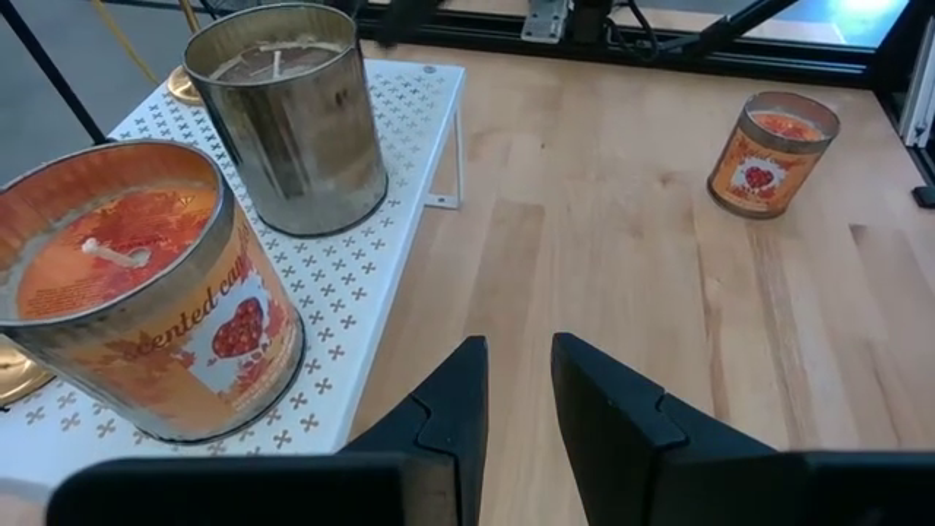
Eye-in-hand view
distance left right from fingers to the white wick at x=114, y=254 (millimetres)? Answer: Left: 128 millimetres
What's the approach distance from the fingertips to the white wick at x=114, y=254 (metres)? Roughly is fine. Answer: 0.05 metres
